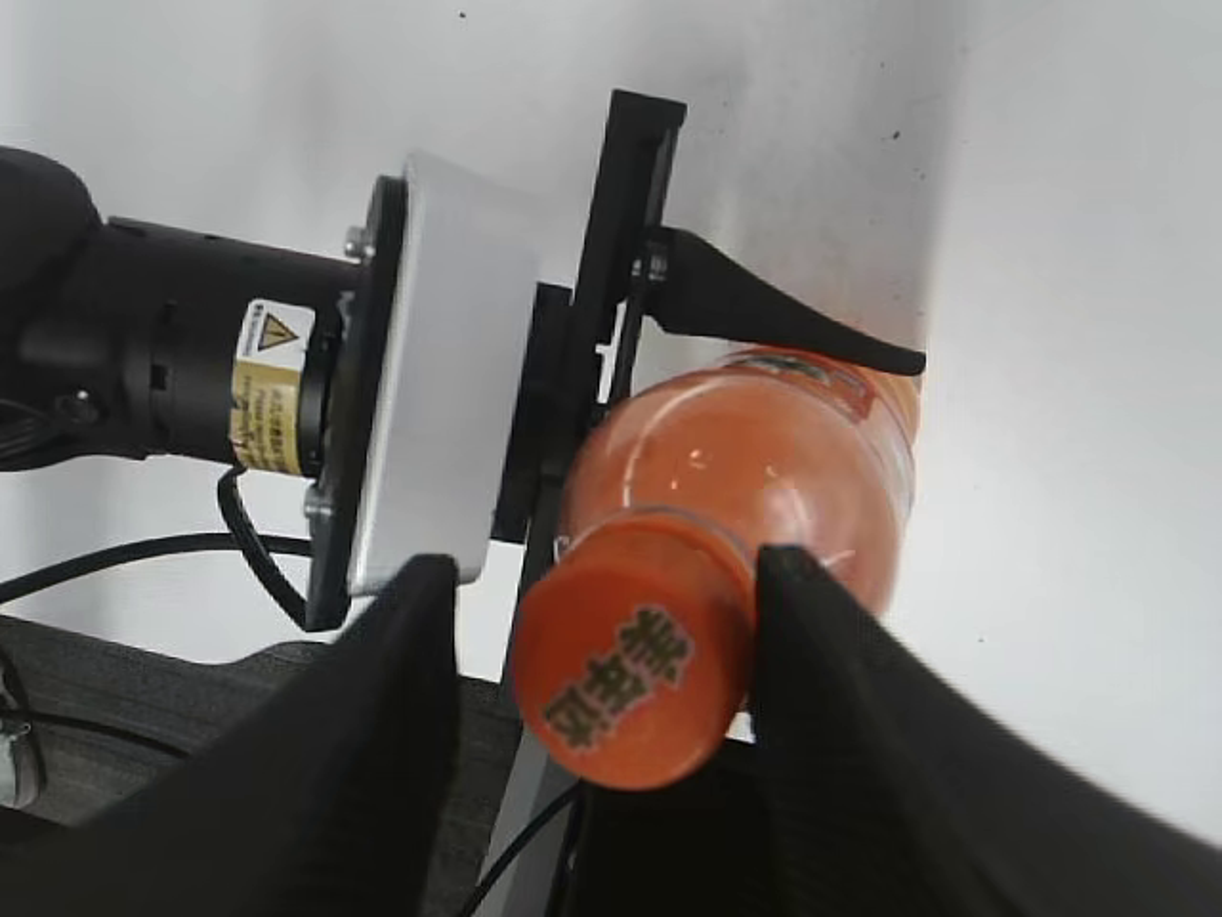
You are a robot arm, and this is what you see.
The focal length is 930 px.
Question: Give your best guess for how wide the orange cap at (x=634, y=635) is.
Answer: Best guess: 3 centimeters.

